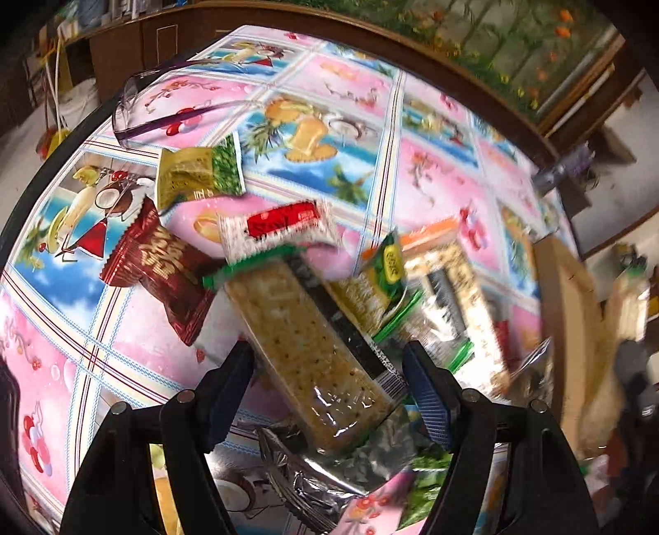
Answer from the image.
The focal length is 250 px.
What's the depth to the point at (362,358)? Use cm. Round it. Estimated at 10 cm.
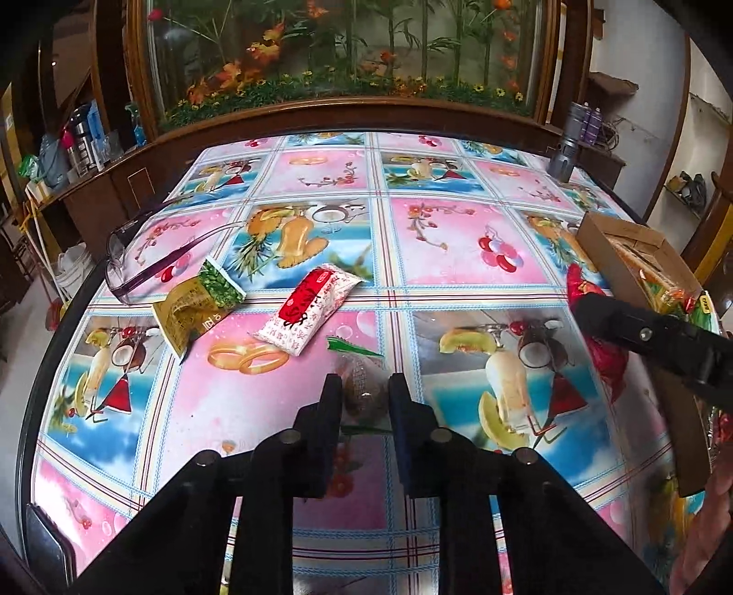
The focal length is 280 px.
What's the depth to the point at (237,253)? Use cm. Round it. Estimated at 22 cm.
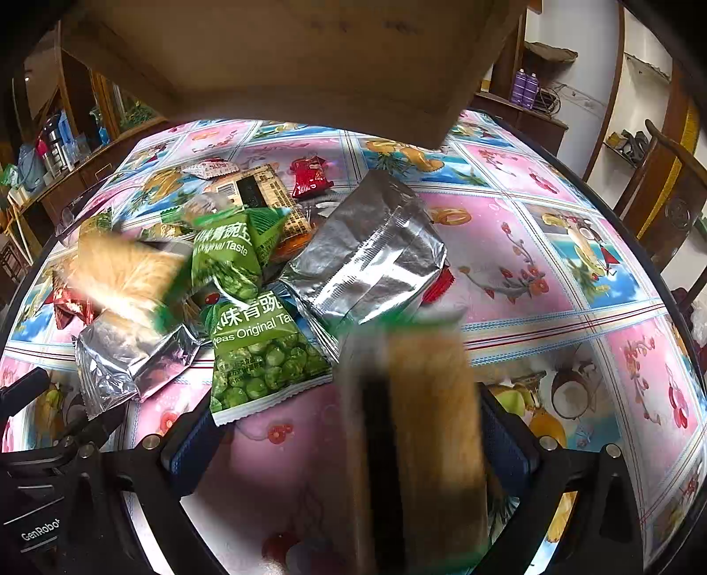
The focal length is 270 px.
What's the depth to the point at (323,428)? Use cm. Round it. Estimated at 10 cm.
